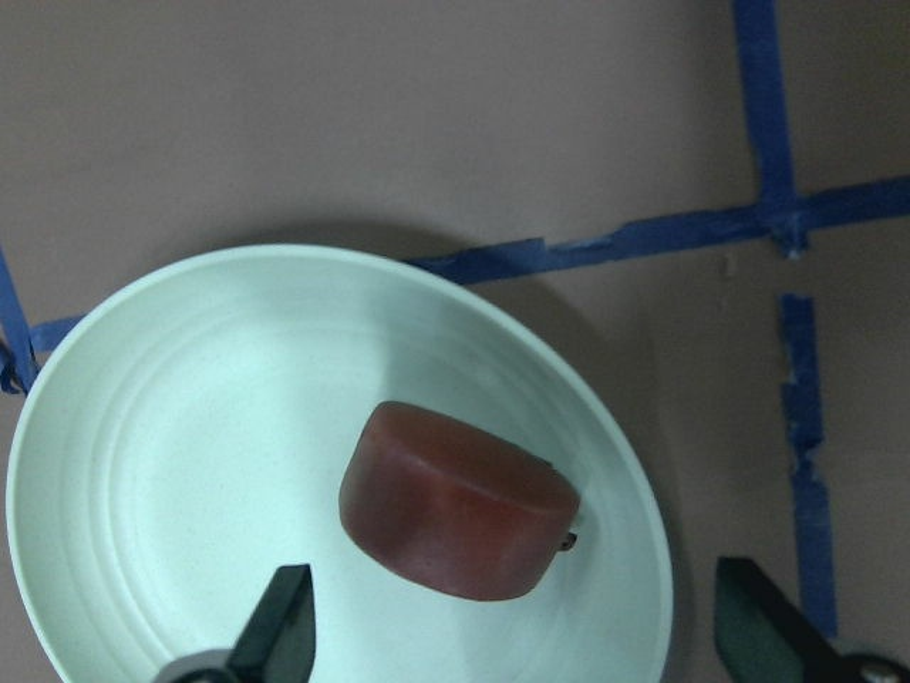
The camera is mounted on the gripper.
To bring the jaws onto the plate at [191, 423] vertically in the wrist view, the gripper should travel 1.0 inches up.
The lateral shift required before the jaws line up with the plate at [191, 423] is 3.9 inches left.
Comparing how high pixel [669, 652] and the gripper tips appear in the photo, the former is lower.
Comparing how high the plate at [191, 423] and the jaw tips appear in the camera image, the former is higher.
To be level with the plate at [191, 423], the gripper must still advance 2.2 inches.
